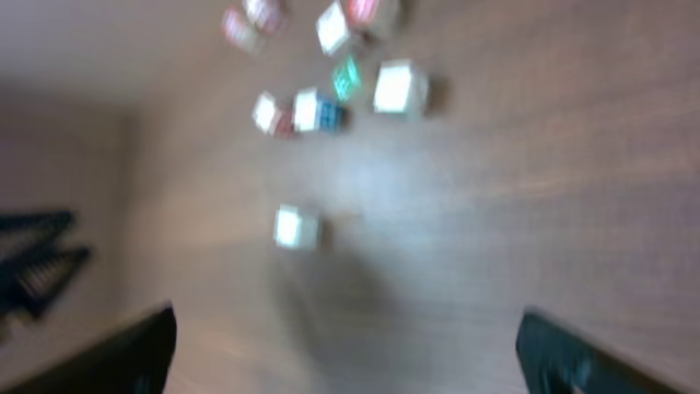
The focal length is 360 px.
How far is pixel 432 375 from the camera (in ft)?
0.85

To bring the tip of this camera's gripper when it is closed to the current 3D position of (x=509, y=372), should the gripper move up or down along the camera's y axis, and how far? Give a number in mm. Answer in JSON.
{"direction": "down", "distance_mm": 78}

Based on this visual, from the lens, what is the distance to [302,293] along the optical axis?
1.207 ft

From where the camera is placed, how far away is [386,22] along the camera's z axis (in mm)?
313

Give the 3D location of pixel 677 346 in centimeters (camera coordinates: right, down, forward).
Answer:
(16.3, 7.4, 17.3)

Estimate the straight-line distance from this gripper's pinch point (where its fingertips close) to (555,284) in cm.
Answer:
17.3

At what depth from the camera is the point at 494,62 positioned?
24.9 cm

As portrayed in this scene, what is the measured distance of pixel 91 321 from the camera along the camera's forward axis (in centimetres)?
80.5

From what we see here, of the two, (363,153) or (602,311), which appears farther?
(363,153)

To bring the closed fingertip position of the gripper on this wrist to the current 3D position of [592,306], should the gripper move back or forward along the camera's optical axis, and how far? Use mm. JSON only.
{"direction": "forward", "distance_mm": 103}

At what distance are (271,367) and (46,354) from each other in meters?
0.68

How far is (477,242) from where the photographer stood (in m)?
0.25

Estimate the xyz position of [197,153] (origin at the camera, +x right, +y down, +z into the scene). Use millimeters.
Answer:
(-241, -68, 573)

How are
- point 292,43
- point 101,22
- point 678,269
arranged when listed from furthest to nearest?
point 101,22, point 292,43, point 678,269

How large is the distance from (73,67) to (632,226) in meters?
0.92

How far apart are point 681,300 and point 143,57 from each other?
0.84 metres

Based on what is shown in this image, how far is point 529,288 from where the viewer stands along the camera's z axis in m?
0.22

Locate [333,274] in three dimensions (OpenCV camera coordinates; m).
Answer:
(-0.013, 0.075, 0.340)

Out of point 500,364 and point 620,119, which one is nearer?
point 620,119

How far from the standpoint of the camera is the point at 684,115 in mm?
179

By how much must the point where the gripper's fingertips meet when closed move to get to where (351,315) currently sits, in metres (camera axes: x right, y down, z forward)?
(0.005, 0.073, 0.225)

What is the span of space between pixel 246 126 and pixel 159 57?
37.5 centimetres

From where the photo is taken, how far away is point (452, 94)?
270 mm

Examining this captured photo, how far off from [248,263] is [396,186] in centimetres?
23.8

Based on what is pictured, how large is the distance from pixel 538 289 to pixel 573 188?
6.5cm

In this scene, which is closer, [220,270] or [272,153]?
[272,153]

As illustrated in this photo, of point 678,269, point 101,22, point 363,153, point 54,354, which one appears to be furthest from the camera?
point 54,354
